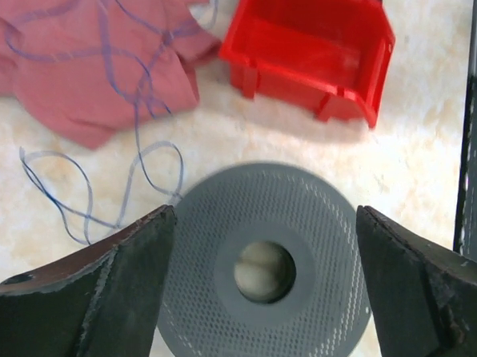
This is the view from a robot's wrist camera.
Operator: how far forward along the gripper's axis is the spool at x=322, y=220 relative to the finger tips
Robot: ~8.9 centimetres
Operator: Give the lateral move that would center the gripper on the spool at x=322, y=220.
Robot: Right 5.1 centimetres
